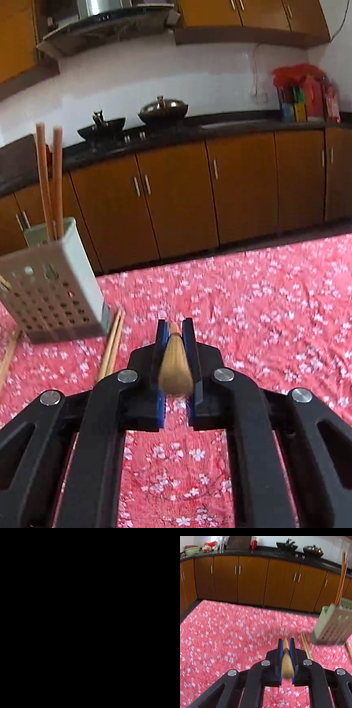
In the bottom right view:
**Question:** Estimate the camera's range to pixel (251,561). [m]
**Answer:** 1.160

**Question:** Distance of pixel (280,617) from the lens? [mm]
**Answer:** 396

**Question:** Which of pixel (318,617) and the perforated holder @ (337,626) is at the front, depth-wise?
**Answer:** perforated holder @ (337,626)

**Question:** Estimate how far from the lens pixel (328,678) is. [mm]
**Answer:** 58

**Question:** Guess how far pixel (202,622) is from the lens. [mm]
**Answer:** 327

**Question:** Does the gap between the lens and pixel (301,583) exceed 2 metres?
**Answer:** no

